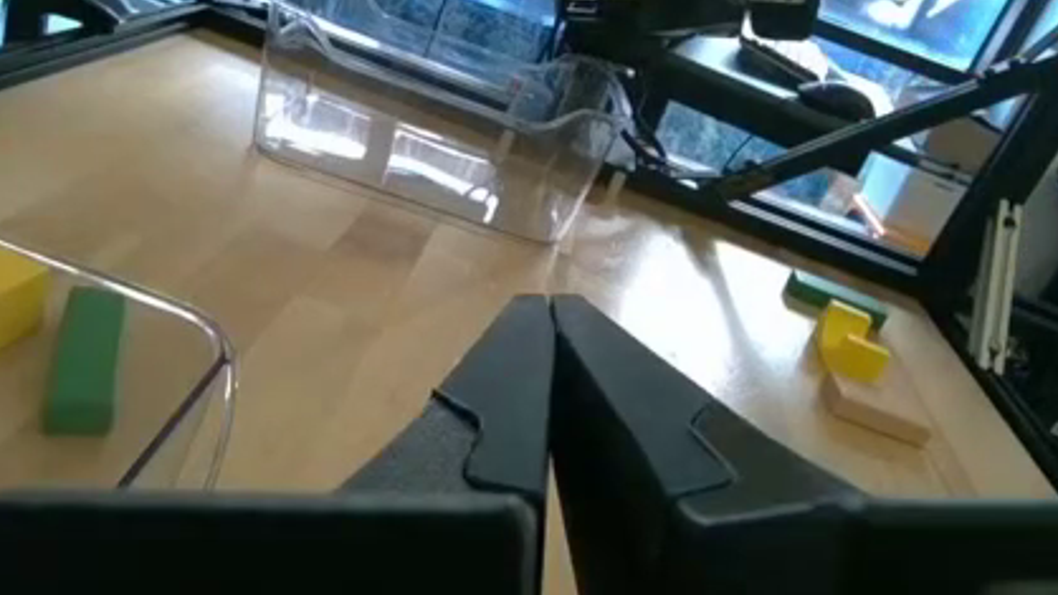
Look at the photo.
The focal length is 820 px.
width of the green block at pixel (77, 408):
2.5 cm.
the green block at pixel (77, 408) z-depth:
30.6 cm.
